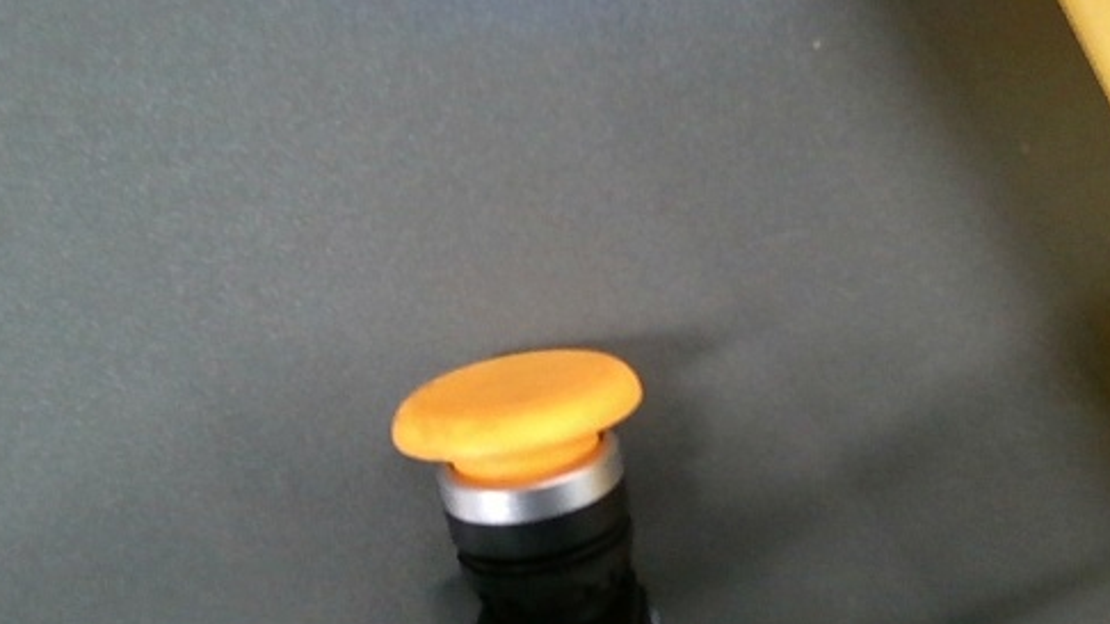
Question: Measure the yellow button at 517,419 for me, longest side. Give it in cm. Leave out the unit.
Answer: 3.8

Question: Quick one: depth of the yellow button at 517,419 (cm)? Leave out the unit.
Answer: 13.0

